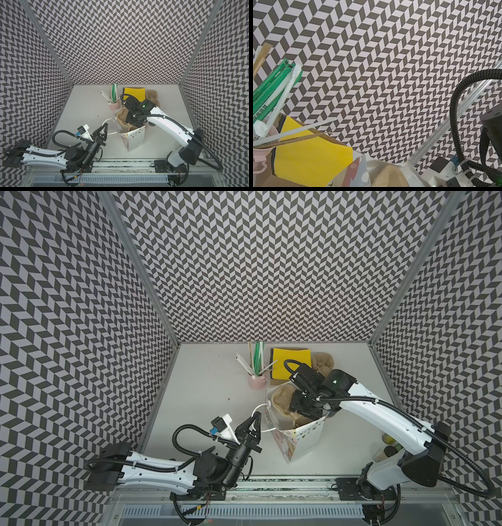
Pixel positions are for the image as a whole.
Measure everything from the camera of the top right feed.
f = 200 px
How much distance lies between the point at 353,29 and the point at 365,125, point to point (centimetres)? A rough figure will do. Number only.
33

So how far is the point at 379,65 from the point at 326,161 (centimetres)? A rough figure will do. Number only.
34

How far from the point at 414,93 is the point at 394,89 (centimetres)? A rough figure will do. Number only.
9

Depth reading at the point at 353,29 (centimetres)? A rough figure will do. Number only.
66

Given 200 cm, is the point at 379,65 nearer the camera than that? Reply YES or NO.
YES

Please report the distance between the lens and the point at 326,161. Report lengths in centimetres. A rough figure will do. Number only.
55

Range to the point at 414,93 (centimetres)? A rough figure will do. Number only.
82

